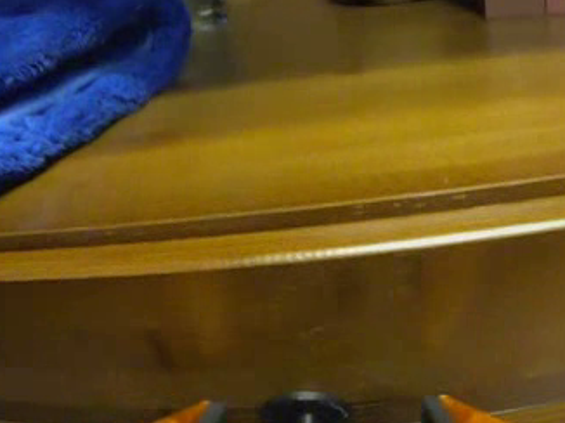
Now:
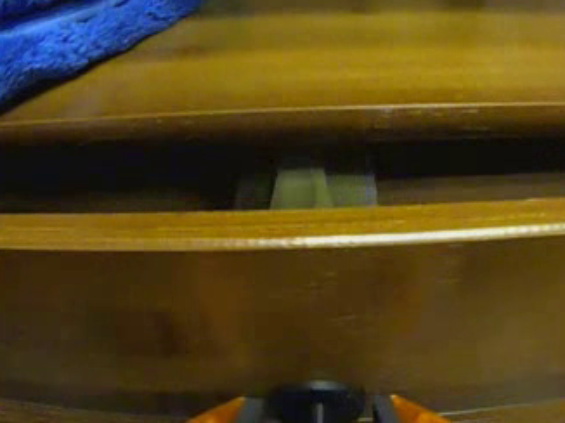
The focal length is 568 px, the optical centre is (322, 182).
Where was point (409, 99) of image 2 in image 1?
[386, 189]
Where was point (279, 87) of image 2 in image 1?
[240, 182]
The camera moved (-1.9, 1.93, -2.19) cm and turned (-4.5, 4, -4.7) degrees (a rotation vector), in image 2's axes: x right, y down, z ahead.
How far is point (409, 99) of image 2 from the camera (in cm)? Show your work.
Same point in image 1: (386, 189)
Lens distortion: too large to triangulate
Depth ≈ 16.1 cm
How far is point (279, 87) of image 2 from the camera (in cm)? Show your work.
Same point in image 1: (240, 182)
Lens distortion: too large to triangulate
Depth ≈ 17.2 cm
